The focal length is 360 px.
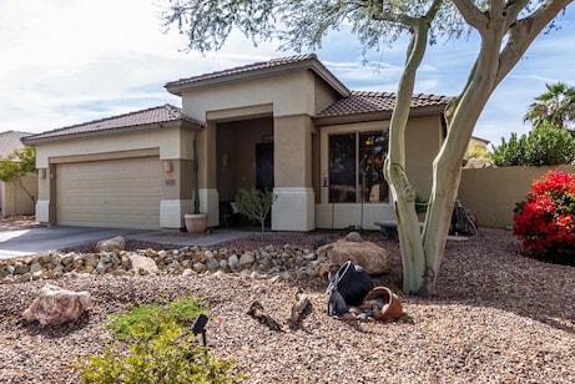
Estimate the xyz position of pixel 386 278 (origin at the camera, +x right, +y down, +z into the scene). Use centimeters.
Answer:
(151, 136, 578)

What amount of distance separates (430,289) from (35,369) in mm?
4477

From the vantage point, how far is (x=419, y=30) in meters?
5.49

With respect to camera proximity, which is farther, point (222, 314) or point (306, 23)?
point (306, 23)

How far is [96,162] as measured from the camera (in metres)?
12.1

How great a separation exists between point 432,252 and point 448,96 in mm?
6602

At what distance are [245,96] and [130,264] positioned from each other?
614cm

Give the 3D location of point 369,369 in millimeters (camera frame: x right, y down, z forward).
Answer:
(599, 1321, 2730)

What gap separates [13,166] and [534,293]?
1817cm

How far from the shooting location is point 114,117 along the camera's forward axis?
1331 centimetres

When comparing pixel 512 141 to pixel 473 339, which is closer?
pixel 473 339

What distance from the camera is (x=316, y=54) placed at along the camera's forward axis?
9819 mm

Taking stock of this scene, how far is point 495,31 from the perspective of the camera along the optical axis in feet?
14.5

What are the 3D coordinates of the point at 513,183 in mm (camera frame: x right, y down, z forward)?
(6814, -240, 11664)

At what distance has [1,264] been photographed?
592 centimetres

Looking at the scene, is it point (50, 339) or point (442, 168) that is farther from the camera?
point (442, 168)

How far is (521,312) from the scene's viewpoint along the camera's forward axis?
4144mm

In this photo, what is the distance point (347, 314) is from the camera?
3995 millimetres

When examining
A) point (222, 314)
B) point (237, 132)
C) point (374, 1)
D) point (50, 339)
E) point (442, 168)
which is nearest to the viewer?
point (50, 339)

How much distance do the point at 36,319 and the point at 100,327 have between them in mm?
723

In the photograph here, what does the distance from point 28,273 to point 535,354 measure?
271 inches

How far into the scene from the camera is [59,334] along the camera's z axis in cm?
330

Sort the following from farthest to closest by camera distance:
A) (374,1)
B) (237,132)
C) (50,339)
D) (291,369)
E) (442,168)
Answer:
(237,132), (374,1), (442,168), (50,339), (291,369)
